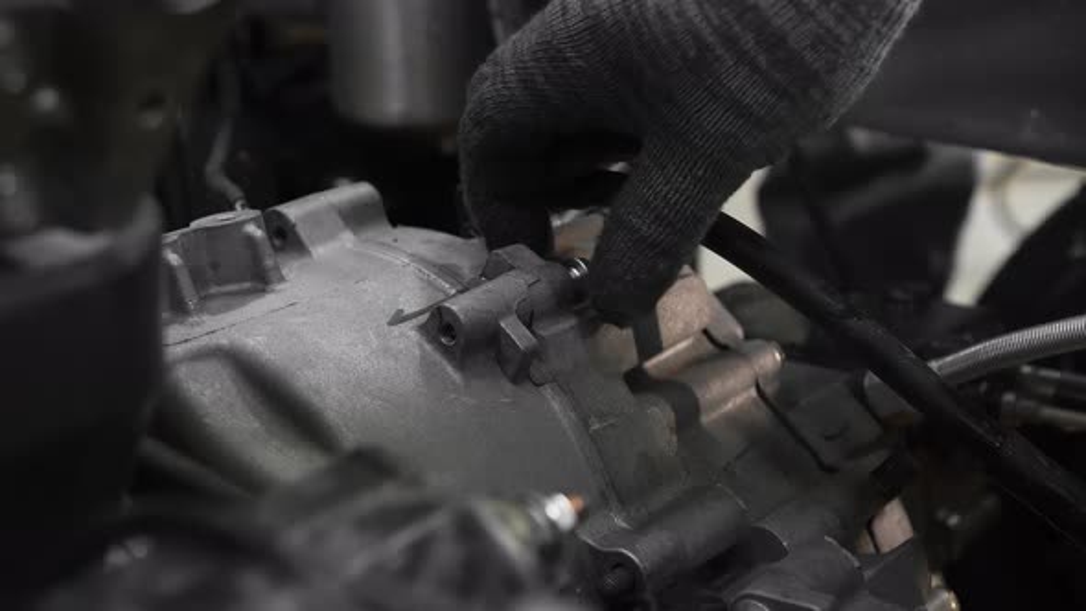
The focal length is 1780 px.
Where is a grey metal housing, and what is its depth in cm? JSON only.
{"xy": [497, 383], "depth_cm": 73.3}
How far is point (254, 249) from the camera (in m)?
0.764
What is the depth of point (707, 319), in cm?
83.3
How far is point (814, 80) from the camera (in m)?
0.704
